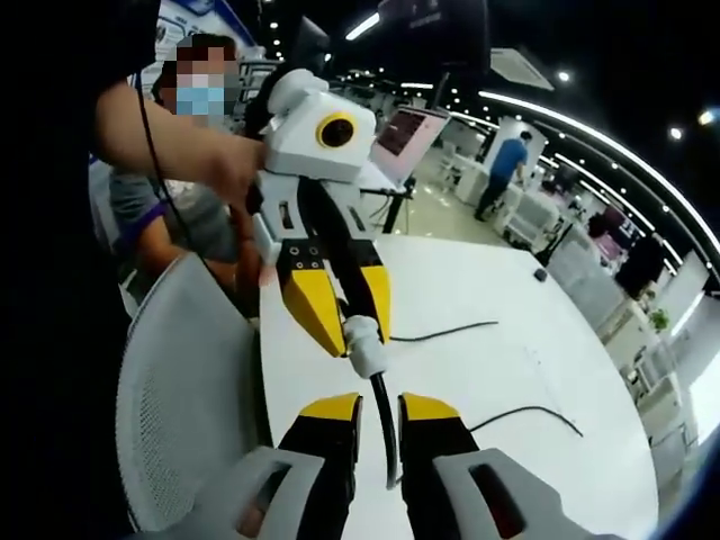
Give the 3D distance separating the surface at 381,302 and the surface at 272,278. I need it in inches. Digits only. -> 14.4
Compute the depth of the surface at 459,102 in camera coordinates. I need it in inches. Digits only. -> 180.9
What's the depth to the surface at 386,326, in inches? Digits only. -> 5.4
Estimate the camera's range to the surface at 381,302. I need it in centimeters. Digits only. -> 14.2
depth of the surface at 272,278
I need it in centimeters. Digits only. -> 44.6
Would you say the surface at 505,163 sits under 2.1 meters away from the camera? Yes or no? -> No
